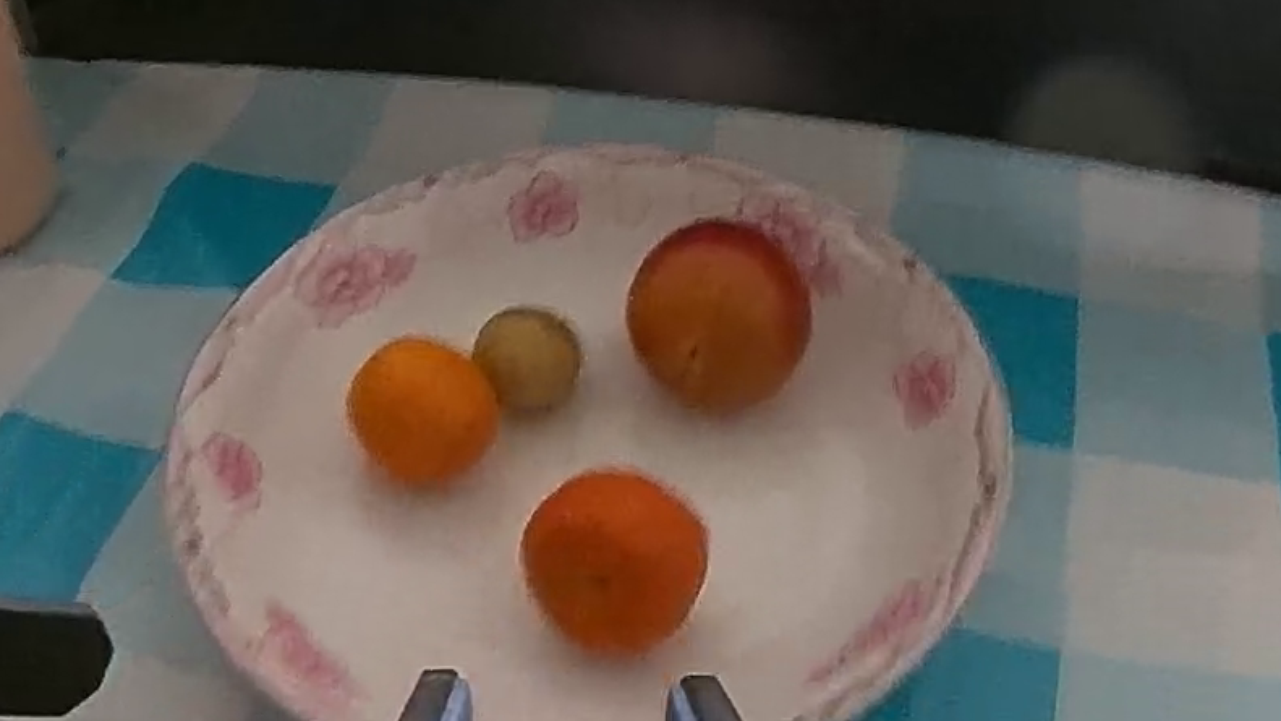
- Could you tell me the width of the smaller orange fruit at pixel 426,413?
Options: 10.0 cm | 3.1 cm | 5.5 cm | 1.7 cm
- 3.1 cm
- Where along the depth axis is the smaller orange fruit at pixel 426,413, counting from the camera?
Options: 16.0 cm | 26.2 cm | 42.8 cm | 9.8 cm
- 26.2 cm
